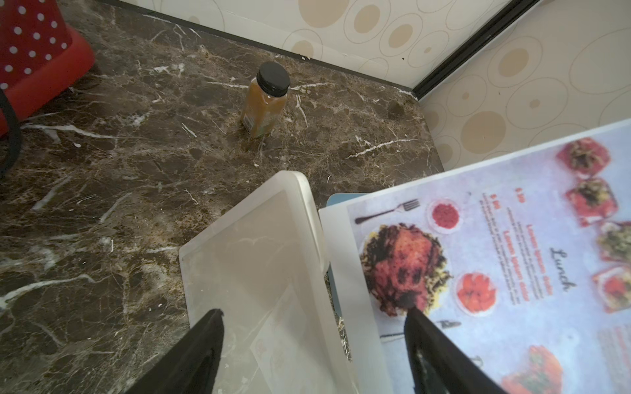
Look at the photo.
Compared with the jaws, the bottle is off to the left.
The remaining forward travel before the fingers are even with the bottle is ten inches.
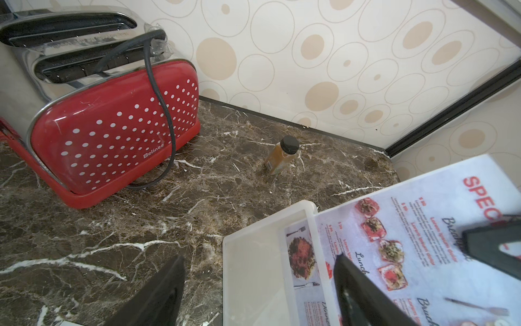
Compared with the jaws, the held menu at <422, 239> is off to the right.
